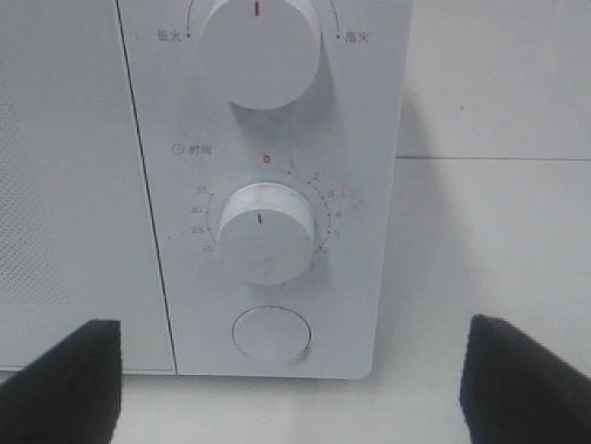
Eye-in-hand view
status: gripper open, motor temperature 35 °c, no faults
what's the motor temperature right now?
the motor temperature is 35 °c.
What's the length of the vector from pixel (x=205, y=189) to pixel (x=266, y=223)? I need it in cm. Leave out the unit.
2.7
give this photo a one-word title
microwave
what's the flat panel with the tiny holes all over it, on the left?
a microwave door
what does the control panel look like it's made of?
it looks like it's made of pale plastic.
